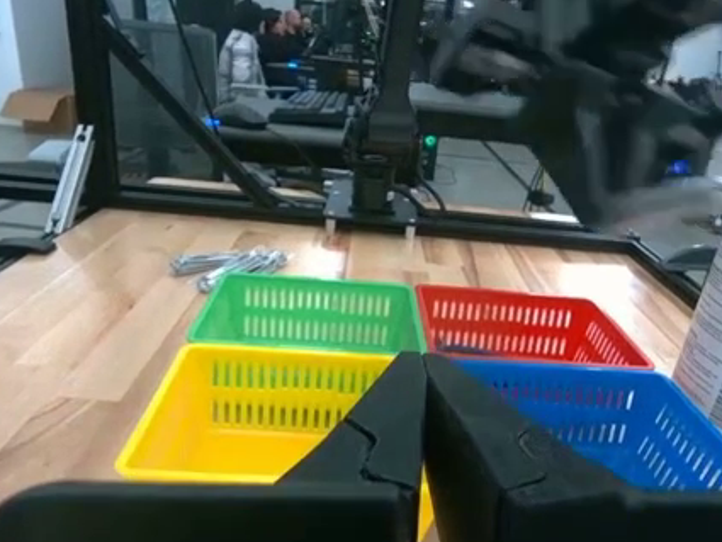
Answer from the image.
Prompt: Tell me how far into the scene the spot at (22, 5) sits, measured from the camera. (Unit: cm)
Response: The spot at (22, 5) sits 440.8cm from the camera.

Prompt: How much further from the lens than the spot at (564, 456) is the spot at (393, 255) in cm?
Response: The depth of the spot at (393, 255) exceeds that of the spot at (564, 456) by 61.4cm.

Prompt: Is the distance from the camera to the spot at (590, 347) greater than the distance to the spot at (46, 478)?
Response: yes

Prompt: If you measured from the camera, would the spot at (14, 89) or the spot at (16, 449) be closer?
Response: The nearer to the camera, of the spot at (14, 89) and the spot at (16, 449), is the spot at (16, 449).

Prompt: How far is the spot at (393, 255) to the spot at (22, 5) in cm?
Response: Measured in 3D, the distance from the spot at (393, 255) to the spot at (22, 5) is 504.6cm.

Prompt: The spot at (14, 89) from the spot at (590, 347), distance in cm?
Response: The distance separating the spot at (14, 89) and the spot at (590, 347) is roughly 532.1cm.

